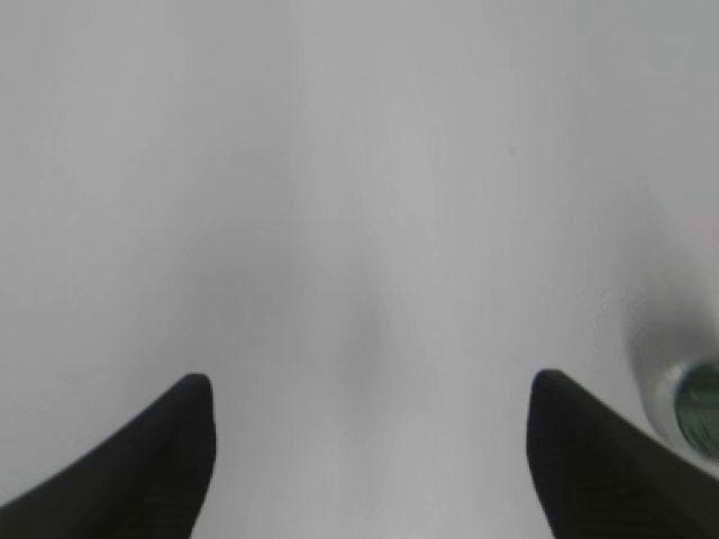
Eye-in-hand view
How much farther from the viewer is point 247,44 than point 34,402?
9.3 cm
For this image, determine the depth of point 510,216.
38.7 cm
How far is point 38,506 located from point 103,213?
35.4 cm
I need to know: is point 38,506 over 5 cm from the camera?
yep
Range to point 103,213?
39.4 cm
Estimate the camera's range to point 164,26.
45.1 cm
